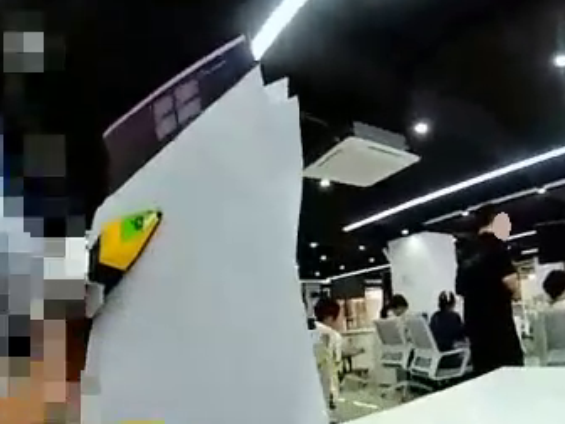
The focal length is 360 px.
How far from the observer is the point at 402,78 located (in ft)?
9.116

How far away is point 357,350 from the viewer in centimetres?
436.2

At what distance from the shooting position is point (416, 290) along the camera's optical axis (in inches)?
211.52

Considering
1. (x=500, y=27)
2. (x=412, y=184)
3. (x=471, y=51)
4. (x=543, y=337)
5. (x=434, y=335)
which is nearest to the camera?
(x=543, y=337)

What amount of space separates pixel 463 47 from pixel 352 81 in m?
0.979

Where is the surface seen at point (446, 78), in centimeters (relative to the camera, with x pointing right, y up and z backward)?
(136.5, 122.6, -269.7)

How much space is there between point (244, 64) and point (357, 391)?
3915 millimetres

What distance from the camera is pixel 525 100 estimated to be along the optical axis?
273.3 centimetres

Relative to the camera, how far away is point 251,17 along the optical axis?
219.3 cm

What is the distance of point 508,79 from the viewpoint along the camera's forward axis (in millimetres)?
2551

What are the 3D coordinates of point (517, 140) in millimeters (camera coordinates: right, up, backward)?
(2614, 949, -3360)

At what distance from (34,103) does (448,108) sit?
3.839m

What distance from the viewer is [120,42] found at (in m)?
2.239

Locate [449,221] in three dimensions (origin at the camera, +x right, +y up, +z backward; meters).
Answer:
(2.913, -0.079, -5.731)

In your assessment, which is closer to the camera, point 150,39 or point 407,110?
point 150,39

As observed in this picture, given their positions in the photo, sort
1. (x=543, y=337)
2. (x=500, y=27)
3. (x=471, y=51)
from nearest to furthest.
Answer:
(x=543, y=337)
(x=500, y=27)
(x=471, y=51)

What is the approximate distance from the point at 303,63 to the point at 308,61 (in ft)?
0.144

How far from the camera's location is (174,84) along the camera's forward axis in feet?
2.828

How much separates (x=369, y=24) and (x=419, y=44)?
1.467ft

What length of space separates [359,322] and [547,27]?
4.509m

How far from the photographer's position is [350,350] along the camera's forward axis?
172.83 inches

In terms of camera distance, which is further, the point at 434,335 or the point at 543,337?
the point at 434,335
